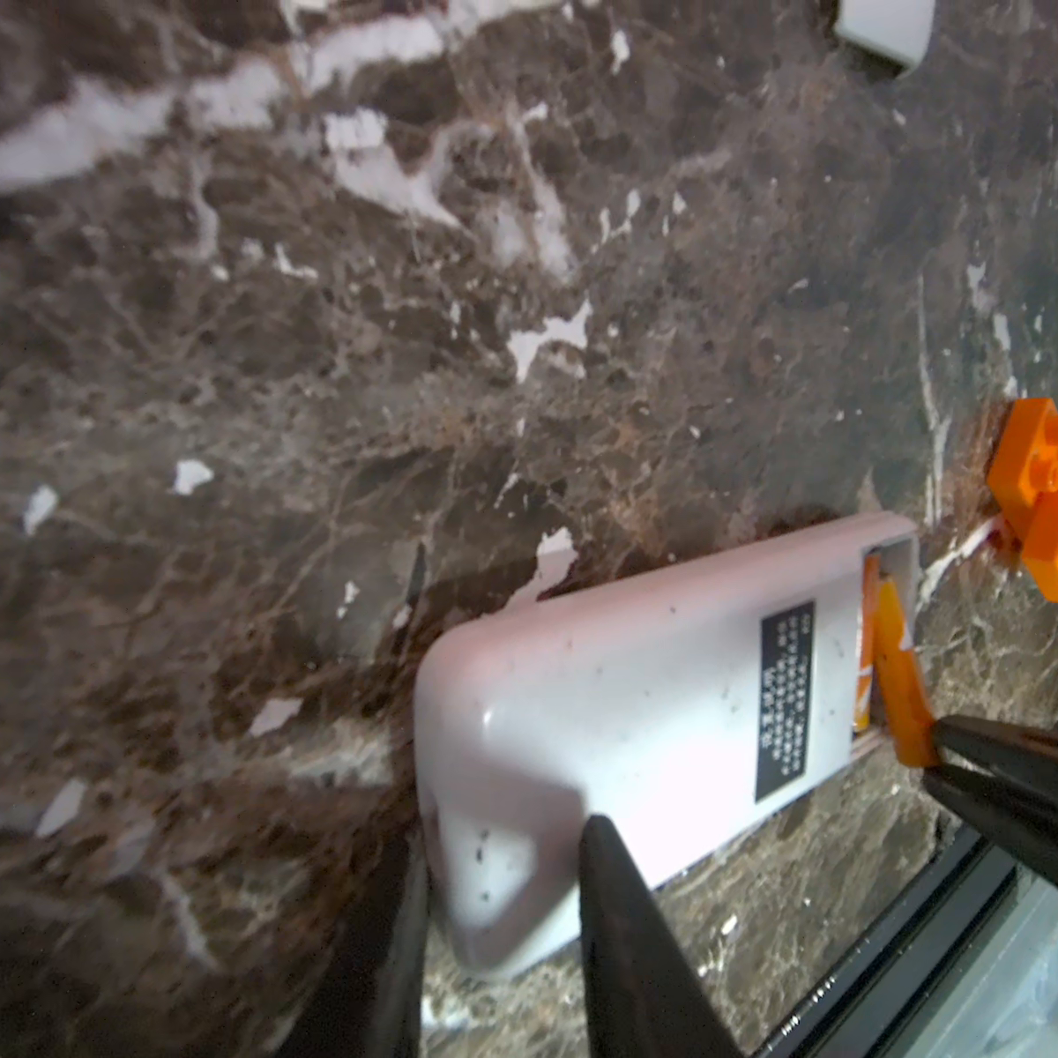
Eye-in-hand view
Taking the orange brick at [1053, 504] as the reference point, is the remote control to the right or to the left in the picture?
left

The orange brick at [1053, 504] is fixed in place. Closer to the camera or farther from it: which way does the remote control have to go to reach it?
farther

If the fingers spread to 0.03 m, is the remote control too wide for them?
Yep.

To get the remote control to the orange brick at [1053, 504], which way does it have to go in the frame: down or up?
up

